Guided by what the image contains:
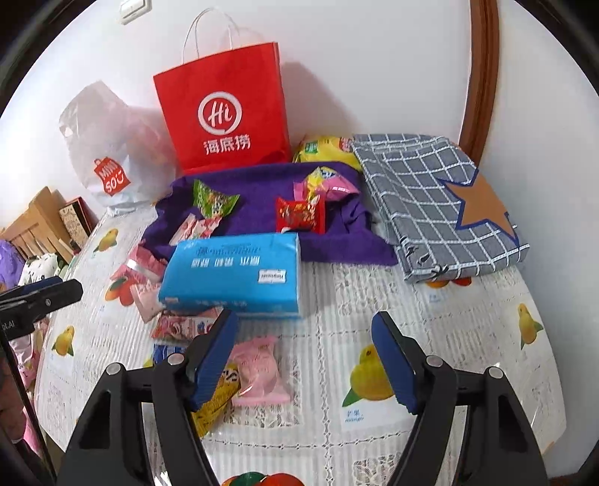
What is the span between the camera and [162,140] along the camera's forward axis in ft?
1.273

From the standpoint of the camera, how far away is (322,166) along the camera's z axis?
40.8 cm

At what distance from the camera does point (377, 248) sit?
0.927 ft

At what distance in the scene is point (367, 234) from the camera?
0.907 feet

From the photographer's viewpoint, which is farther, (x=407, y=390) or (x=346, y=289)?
(x=346, y=289)

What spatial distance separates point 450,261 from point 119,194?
62.3cm

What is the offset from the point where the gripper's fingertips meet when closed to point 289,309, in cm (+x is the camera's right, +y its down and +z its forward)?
(-1.5, 1.7, 9.1)

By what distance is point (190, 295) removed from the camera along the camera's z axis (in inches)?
8.27

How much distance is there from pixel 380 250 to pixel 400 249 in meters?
0.029

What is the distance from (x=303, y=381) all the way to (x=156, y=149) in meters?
0.492

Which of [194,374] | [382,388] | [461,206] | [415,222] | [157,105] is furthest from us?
[157,105]

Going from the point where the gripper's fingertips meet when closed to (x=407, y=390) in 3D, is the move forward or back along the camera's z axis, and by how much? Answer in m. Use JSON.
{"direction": "back", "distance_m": 0.064}

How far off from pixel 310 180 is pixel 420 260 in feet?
0.626

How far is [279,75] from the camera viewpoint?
30.1 centimetres

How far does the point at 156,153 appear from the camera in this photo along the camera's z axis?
0.373 metres

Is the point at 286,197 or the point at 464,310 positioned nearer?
the point at 464,310

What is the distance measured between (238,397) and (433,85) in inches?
26.38

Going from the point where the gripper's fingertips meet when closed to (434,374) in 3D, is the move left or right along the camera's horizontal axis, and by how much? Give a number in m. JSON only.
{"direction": "right", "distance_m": 0.044}

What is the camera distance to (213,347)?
0.080m

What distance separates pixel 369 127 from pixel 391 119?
0.195 ft

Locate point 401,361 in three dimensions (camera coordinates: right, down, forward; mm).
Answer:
(37, 40, 75)

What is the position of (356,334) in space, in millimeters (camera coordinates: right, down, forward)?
(55, 85, 232)

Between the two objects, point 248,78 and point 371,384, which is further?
point 248,78

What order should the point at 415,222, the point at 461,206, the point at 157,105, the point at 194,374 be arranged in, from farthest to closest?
the point at 157,105 → the point at 461,206 → the point at 415,222 → the point at 194,374

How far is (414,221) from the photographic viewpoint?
0.939ft

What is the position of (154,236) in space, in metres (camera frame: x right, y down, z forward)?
(-0.238, -0.029, 0.309)

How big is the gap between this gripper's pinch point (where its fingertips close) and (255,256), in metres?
0.121
